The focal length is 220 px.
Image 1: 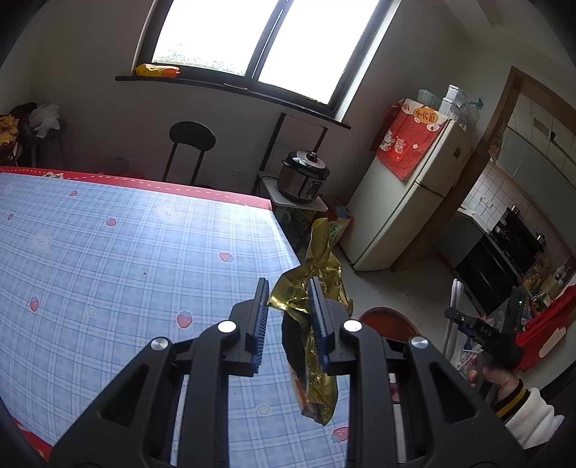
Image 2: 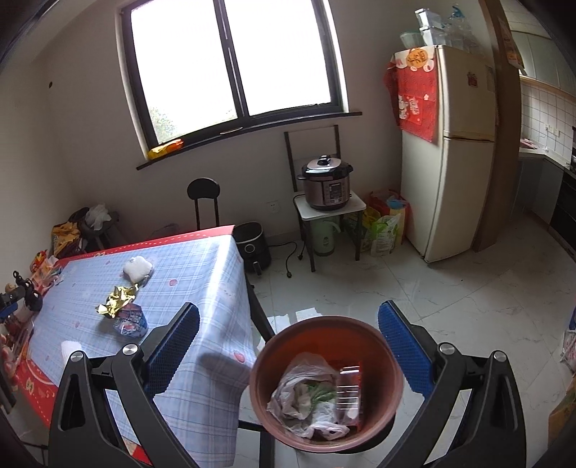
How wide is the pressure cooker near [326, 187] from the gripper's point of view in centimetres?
approximately 28.3 cm
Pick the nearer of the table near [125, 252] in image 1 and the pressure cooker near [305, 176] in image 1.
the table
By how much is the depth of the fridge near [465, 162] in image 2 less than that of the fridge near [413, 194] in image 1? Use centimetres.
41.4 cm
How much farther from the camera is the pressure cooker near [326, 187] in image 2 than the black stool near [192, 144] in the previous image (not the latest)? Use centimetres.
24.5 cm
